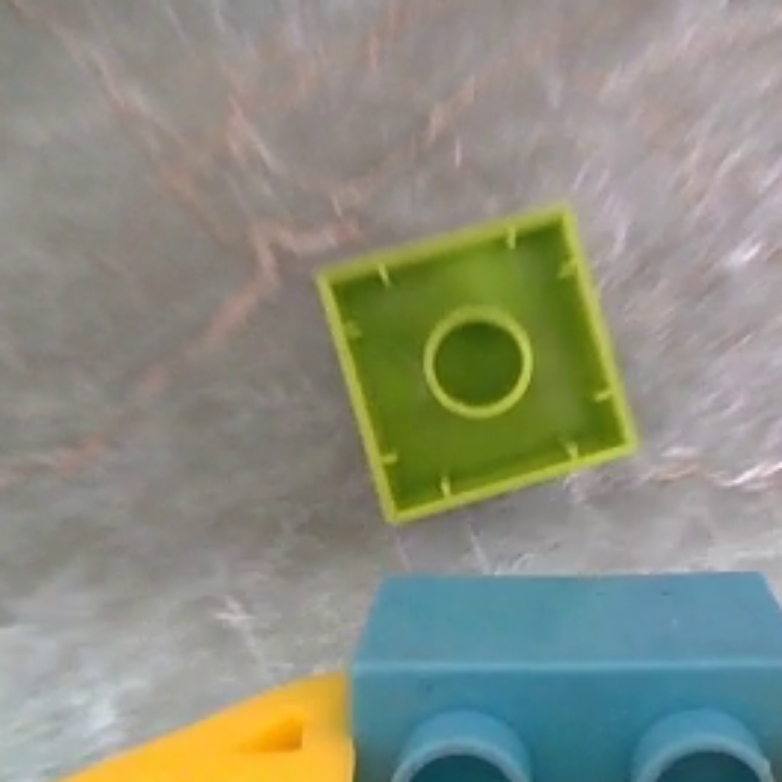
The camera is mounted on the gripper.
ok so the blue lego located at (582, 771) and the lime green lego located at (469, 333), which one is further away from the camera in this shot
the lime green lego
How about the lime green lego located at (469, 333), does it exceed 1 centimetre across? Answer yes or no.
yes
